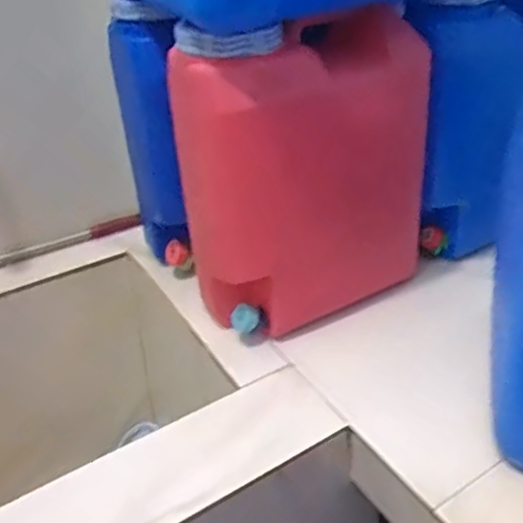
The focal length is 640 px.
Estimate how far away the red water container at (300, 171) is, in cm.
85.4
